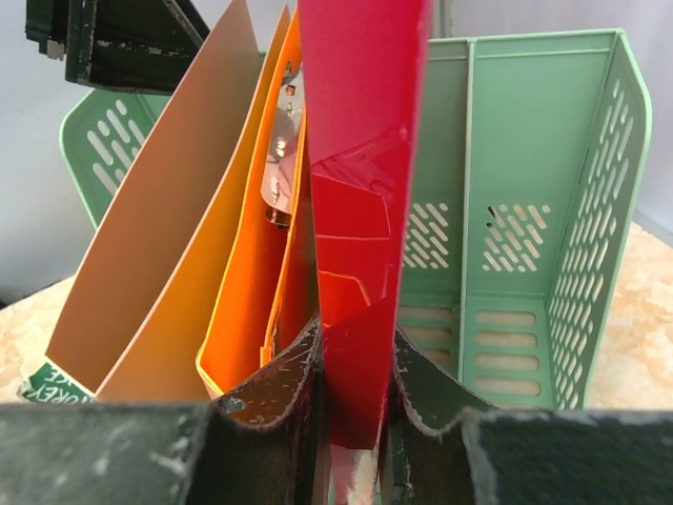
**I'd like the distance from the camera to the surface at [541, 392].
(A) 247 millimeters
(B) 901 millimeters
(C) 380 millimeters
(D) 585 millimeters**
C

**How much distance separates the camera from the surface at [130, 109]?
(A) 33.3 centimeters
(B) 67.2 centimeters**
A

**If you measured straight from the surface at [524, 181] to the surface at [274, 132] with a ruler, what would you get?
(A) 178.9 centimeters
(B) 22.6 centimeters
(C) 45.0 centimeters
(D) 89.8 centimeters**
B

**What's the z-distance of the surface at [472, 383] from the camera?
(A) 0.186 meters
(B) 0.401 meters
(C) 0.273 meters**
B

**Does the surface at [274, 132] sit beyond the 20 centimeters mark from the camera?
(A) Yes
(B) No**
B

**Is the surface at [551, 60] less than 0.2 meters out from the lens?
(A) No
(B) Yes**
A

